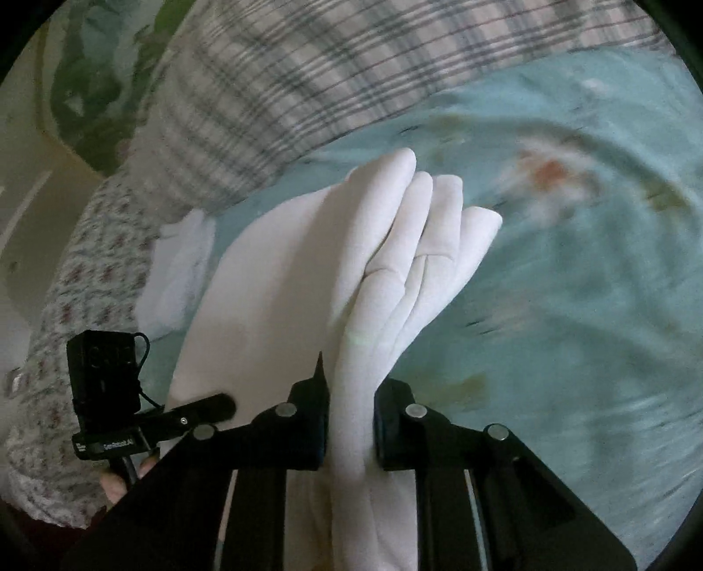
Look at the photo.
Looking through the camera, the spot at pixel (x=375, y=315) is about 3.7 inches away.
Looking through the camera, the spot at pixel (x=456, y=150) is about 9.6 inches away.
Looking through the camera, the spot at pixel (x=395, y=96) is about 11.6 inches away.
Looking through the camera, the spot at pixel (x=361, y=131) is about 13.3 inches away.
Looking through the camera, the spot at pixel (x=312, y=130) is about 14.6 inches away.
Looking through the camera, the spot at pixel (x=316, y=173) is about 15.5 inches away.
